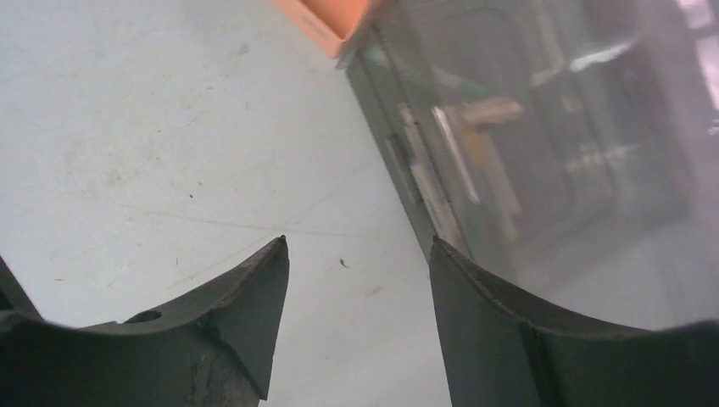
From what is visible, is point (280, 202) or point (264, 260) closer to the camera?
point (264, 260)

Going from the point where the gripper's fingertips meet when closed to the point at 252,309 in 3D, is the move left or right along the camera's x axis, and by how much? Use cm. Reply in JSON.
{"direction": "left", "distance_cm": 2.8}

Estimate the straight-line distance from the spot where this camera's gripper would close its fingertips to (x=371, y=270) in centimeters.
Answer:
24.8

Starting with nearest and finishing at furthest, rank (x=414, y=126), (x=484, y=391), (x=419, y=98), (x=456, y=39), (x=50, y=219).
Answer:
(x=484, y=391) < (x=456, y=39) < (x=419, y=98) < (x=414, y=126) < (x=50, y=219)

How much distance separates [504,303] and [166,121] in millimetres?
351

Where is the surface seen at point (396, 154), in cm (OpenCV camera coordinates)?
(3.2, -4.6, 34.3)

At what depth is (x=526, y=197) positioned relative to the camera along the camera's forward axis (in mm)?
251

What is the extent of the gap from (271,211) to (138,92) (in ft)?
0.54

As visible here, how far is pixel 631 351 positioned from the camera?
4.3cm

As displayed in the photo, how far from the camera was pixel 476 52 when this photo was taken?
0.24m

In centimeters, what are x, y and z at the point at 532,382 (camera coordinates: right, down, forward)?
(2.9, 3.1, 6.3)

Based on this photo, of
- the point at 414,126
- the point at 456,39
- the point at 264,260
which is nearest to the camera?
the point at 264,260

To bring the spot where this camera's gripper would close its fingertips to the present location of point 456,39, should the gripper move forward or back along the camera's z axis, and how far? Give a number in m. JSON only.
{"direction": "forward", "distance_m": 0.088}

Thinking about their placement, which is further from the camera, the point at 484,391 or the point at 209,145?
the point at 209,145

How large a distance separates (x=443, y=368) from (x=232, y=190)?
0.981 feet

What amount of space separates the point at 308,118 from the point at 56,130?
8.74 inches

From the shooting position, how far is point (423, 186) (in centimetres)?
32.7

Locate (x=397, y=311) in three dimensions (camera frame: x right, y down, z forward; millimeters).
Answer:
(38, 117, 397)

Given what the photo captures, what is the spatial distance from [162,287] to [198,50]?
0.23m

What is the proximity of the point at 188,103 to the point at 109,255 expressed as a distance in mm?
156

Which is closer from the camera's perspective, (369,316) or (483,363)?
(483,363)

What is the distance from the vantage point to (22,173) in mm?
310

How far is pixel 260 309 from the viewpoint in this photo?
0.352 ft

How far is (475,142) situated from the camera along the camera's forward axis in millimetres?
242

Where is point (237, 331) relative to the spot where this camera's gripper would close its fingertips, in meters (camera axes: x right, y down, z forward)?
(-0.029, 0.014, -0.061)

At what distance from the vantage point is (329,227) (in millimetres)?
380

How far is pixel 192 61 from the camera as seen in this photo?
1.140 feet
